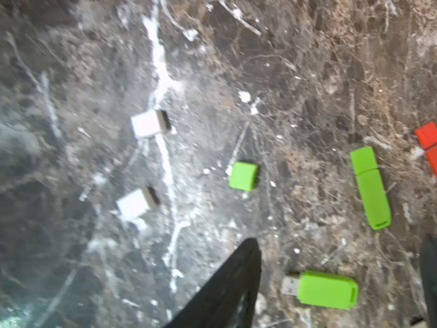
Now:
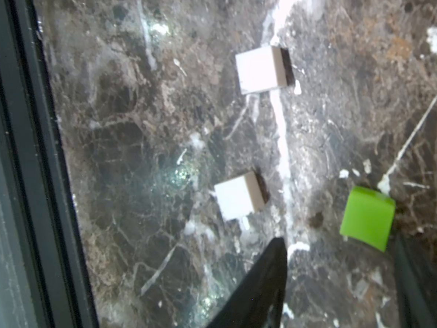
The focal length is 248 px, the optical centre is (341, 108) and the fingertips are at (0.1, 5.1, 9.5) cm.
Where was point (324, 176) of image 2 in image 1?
[194, 176]
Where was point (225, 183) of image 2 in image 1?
[126, 197]
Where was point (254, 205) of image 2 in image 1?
[149, 205]
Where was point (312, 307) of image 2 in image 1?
[196, 262]
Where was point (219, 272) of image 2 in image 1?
[121, 271]
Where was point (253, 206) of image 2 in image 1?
[148, 206]
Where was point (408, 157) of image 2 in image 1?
[239, 153]
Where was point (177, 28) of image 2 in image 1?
[82, 108]
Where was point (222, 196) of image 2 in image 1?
[123, 205]
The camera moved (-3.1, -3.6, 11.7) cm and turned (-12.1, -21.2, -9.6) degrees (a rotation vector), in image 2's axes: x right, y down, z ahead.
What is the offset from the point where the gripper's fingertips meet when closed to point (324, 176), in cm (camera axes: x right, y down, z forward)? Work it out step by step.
Same point in image 1: (194, 176)
Lens distortion: small
Without the rotation = (194, 176) rotated by (12.1, 21.2, 9.6) degrees = (298, 102)
Shift in y = 102 - 176 = -74 px
Pixels from centre = 102 - 108 = -6 px
Depth = (focal length * move down - pixels from centre * move ahead) / shift = (248 * (-3.6) - (-6) * 11.7) / (-74) = (-892.8 - (-70.2)) / (-74) = -822.6 / (-74) = 11.1 cm
Right of the camera ~ -0.8 cm
Down from the camera ~ 2.8 cm
Offset = (right, down, depth) - fingertips = (-0.8, 2.8, 11.1) - (0.1, 5.1, 9.5) = (-0.9, -2.3, 1.6) cm
If I closed now, would that point be between the fingertips? no
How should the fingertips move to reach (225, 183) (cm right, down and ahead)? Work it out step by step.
Same point in image 1: (126, 197)
Lens distortion: small
Without the rotation = (126, 197) rotated by (12.1, 21.2, 9.6) degrees = (251, 108)
Shift in y = 108 - 183 = -75 px
Pixels from centre = 108 - 108 = 0 px
Depth = (focal length * move down - pixels from centre * move ahead) / shift = (248 * (-3.6) - 0 * 11.7) / (-75) = (-892.8 - 0) / (-75) = -892.8 / (-75) = 11.9 cm
Right of the camera ~ -5.6 cm
Down from the camera ~ 3.4 cm
Offset = (right, down, depth) - fingertips = (-5.6, 3.4, 11.9) - (0.1, 5.1, 9.5) = (-5.7, -1.7, 2.4) cm
If I closed now, would that point be between the fingertips? no
